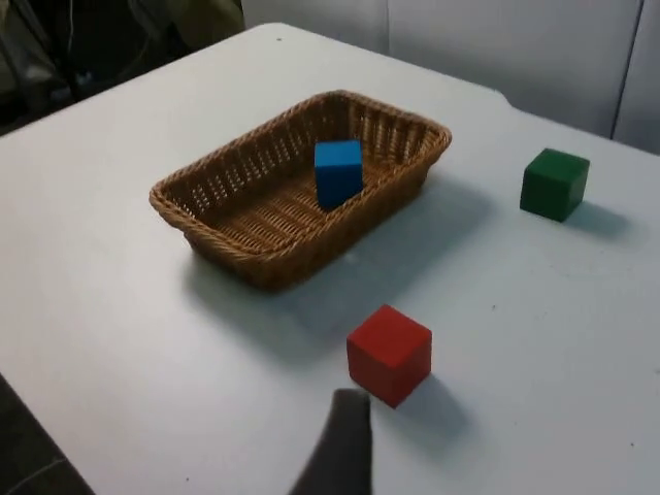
[request] Any idea which is longer in real life, the wicker basket at pixel 243,206 or the green cube at pixel 555,177?
[reply] the wicker basket
[request] To bring the green cube at pixel 555,177 to the blue cube at pixel 337,159, is the motion to the right or to the left in the image?
[reply] left
[request] in the frame, does the green cube at pixel 555,177 sit left or right of the wicker basket at pixel 243,206?
[reply] right
